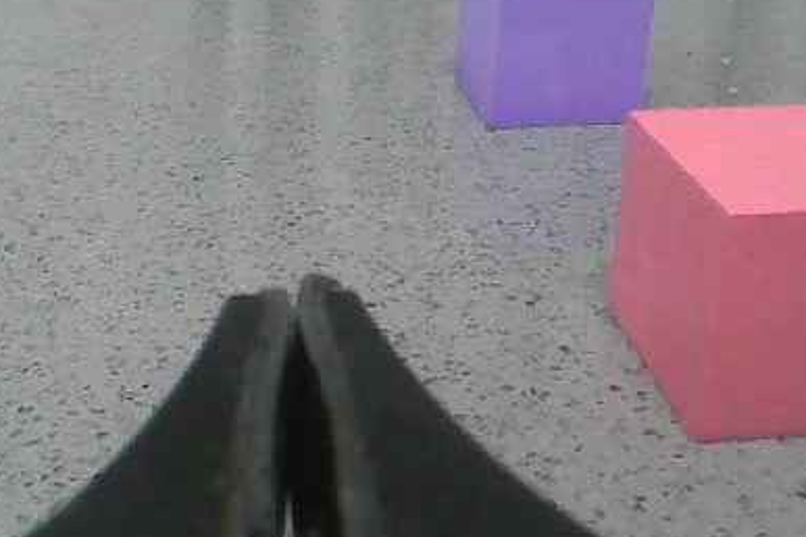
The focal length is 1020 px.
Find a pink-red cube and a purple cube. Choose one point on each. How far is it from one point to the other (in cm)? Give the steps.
Pink-red cube: at (788, 263), depth ≈ 21.6 cm
Purple cube: at (557, 32), depth ≈ 38.9 cm
Offset across the image ≈ 6.4 cm
Depth offset = 38.9 − 21.6 = 17.3 cm
Distance = √(offset across the image² + depth offset²) = √(6.4² + 17.3²) = 18.4 cm
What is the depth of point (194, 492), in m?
0.07
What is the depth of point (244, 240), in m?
0.32
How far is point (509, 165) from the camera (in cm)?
37.1
